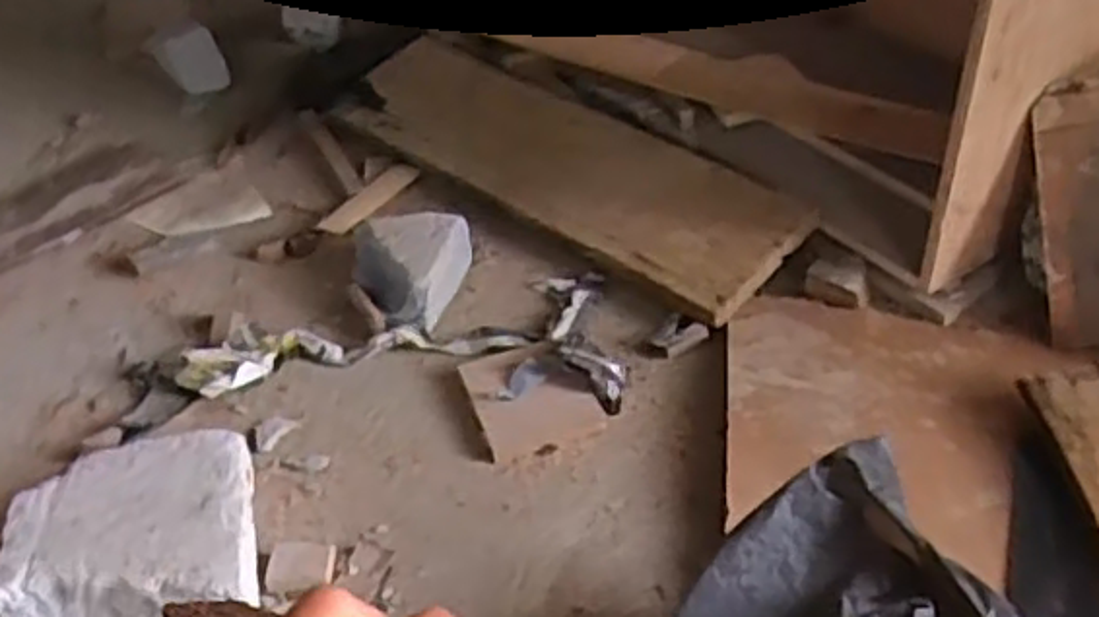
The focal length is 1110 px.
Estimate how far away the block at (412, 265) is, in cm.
120.4
